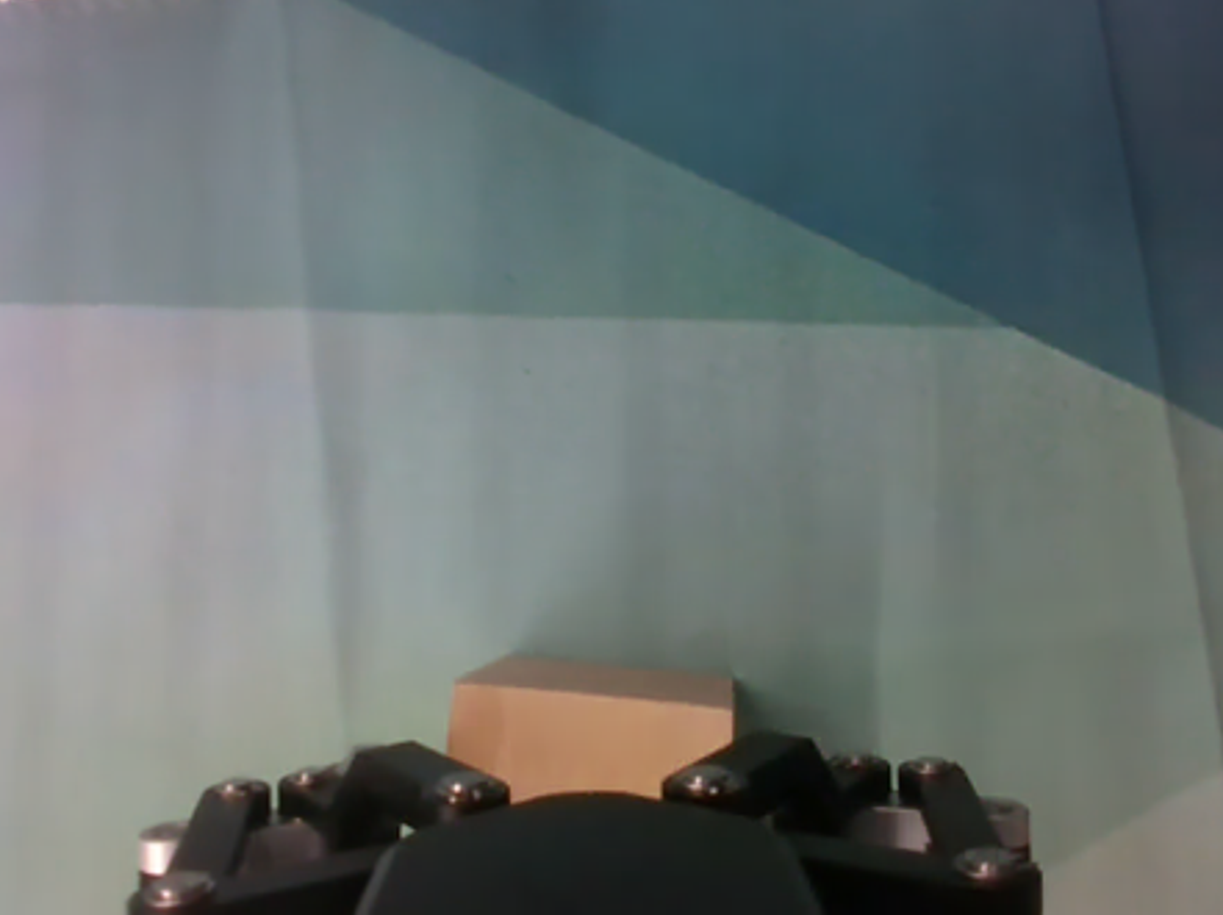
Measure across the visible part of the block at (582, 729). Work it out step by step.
Real size ~ 5.8 cm
Endpoints: (450, 729), (733, 729)
Size in the image = 733 - 450 = 283 px
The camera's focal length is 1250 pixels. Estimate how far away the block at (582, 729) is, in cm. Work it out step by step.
Depth = focal length * real size / size in the image = 1250 * 5.8 / 283 = 25.6 cm
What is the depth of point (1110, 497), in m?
0.310
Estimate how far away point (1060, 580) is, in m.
0.309
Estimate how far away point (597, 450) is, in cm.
32.2
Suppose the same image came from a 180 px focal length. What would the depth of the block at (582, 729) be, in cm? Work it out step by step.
Depth = focal length * real size / size in the image = 180 * 5.8 / 283 = 3.7 cm
